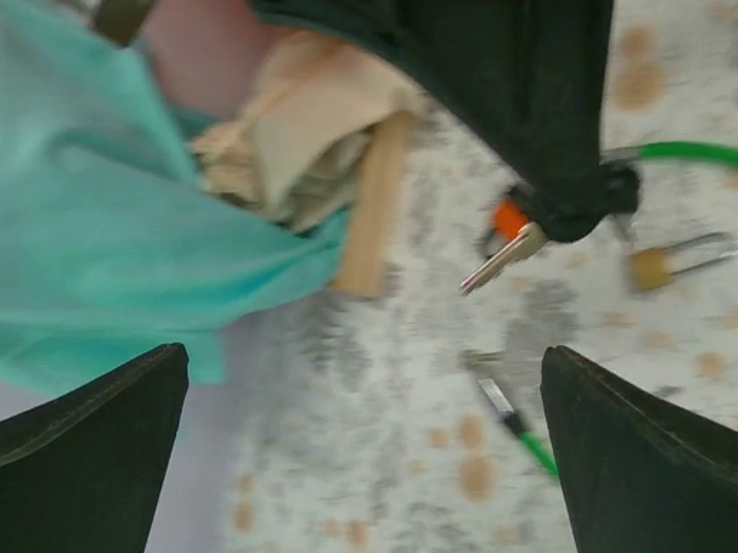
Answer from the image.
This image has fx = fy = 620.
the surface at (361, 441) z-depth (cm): 65.3
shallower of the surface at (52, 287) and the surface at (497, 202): surface at (52, 287)
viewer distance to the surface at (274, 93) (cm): 66.8
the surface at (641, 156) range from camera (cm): 49.8
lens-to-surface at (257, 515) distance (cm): 75.0
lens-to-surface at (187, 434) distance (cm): 77.4
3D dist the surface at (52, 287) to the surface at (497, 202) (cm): 39.4
